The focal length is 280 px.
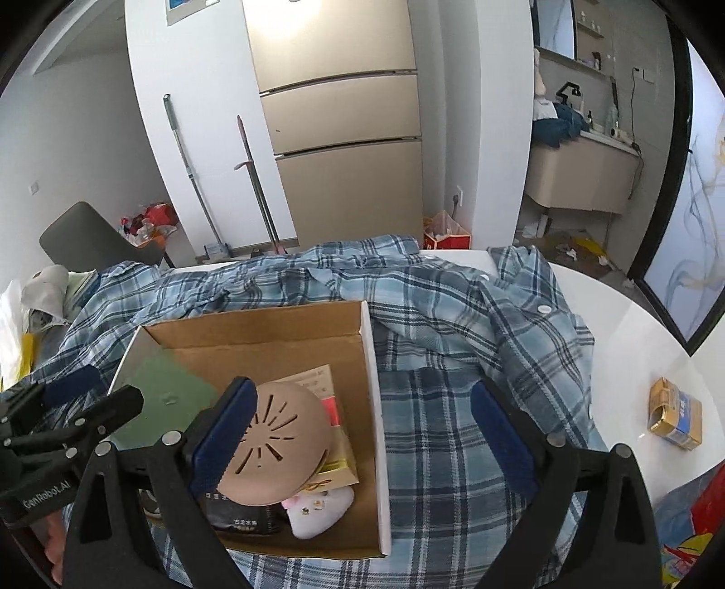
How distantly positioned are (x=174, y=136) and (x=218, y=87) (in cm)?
38.5

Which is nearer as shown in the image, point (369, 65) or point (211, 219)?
point (369, 65)

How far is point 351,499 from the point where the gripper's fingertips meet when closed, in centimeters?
8.4

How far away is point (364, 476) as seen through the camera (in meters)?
0.161

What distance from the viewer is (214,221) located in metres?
1.559

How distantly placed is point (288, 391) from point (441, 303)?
0.150m

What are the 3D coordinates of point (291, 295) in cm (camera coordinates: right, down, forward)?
(-7.5, -0.8, 29.3)

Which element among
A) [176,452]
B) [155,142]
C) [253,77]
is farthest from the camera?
[155,142]

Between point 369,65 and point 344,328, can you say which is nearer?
point 344,328

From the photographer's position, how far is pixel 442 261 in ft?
0.978

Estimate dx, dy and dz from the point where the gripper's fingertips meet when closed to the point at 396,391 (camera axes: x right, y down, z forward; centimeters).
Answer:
(2.6, 3.2, 7.8)

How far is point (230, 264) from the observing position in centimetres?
34.5

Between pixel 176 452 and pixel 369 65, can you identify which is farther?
pixel 369 65

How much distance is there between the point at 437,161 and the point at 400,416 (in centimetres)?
152.5

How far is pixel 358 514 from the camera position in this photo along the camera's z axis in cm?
14.1

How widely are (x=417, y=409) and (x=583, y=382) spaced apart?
131mm

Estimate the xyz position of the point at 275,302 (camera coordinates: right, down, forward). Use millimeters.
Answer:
(-93, 0, 293)

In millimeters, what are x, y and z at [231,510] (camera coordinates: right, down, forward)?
(-81, 130, 123)

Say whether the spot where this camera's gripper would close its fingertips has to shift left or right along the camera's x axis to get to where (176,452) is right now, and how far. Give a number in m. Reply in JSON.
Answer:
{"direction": "left", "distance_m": 0.054}

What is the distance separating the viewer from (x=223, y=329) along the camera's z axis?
23.7cm

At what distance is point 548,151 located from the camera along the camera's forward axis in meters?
0.864

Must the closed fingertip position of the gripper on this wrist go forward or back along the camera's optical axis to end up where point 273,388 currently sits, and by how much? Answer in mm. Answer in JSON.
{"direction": "forward", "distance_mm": 29}

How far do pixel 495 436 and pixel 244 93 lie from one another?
158.7 centimetres

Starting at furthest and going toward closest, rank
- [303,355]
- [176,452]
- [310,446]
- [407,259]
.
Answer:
1. [407,259]
2. [303,355]
3. [310,446]
4. [176,452]

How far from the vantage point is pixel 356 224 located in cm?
108.2

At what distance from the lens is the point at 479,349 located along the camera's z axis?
0.194 meters

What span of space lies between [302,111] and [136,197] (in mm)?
2720
